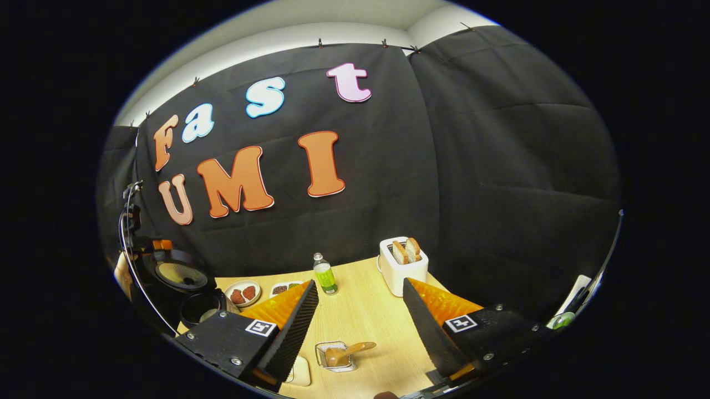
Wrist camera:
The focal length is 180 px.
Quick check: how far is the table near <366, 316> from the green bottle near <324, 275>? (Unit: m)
approximately 0.224m
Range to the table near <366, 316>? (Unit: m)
approximately 0.472m
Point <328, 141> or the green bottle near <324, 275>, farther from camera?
point <328, 141>
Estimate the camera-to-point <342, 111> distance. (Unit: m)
approximately 0.692m
